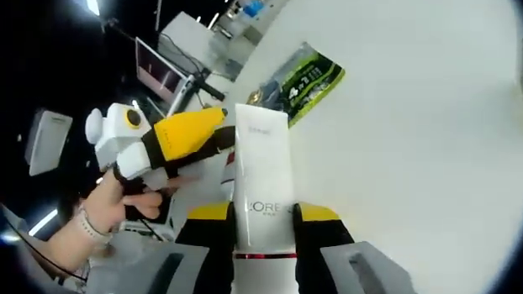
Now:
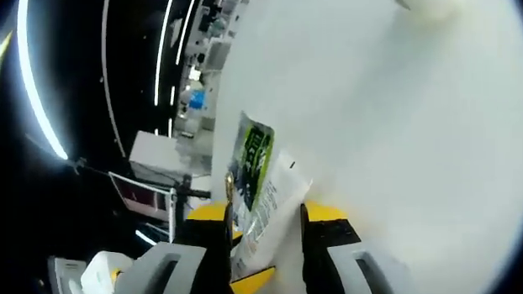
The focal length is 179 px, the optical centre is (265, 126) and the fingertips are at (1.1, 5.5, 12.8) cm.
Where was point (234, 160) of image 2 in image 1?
[272, 80]
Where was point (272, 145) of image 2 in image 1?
[336, 85]
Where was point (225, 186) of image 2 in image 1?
[249, 100]
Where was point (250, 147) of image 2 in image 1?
[304, 76]
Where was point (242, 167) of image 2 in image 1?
[283, 91]
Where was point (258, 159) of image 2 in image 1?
[310, 91]
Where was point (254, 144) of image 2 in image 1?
[310, 75]
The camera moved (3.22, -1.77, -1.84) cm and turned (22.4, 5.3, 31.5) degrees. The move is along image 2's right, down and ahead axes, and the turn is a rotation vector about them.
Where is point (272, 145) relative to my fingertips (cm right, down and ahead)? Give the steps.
Same point in image 1: (336, 85)
Lens distortion: small
With the camera's turn undone = (336, 85) rotated by (-22.4, -5.3, -31.5) degrees = (304, 128)
Shift in x = 304 − 272 = 32 px
Pixels from centre = 304 − 265 = 39 px
Depth = (focal length × move right − pixels from centre × move ahead) ÷ shift = (179 × 3.22 − 39 × (-1.84)) ÷ 32 = (576.38 − (-71.76)) ÷ 32 = 648.14 ÷ 32 = 20.3 cm
Right of the camera = (x − centre x) × depth ÷ focal length = (272 − 265) × 20.3 ÷ 179 = 0.8 cm
Down from the camera = (y − centre y) × depth ÷ focal length = (145 − 126) × 20.3 ÷ 179 = 2.2 cm
Offset = (right, down, depth) − fingertips = (0.8, 2.2, 20.3) − (1.1, 5.5, 12.8) = (-0.3, -3.3, 7.5) cm
Between the fingers? no
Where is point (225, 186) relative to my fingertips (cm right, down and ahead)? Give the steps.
Same point in image 1: (249, 100)
Lens distortion: too large to triangulate
Depth ≈ 33.9 cm
Right of the camera ≈ -7.9 cm
Down from the camera ≈ 12.3 cm
Offset = (right, down, depth) − fingertips = (-7.9, 12.3, 33.9) − (1.1, 5.5, 12.8) = (-9.0, 6.8, 21.1) cm
Between the fingers? no
